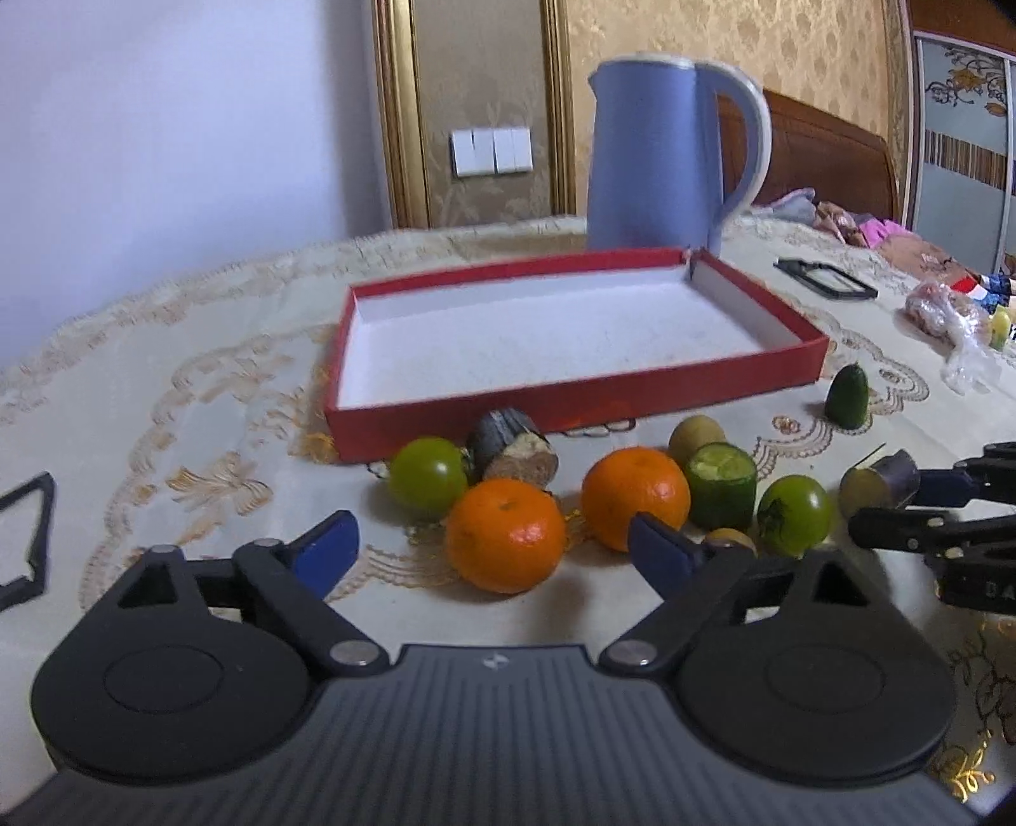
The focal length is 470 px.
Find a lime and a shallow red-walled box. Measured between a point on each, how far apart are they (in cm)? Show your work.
Lime: pixel (428, 480), depth ≈ 19.4 cm
Shallow red-walled box: pixel (421, 351), depth ≈ 33.7 cm
Offset across the image ≈ 7.4 cm
Depth offset = 33.7 − 19.4 = 14.3 cm
Straight-line distance = √(offset across the image² + depth offset²) = √(7.4² + 14.3²) = 16.1 cm
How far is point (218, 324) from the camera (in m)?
0.424
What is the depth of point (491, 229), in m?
0.648
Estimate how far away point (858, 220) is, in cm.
121.9
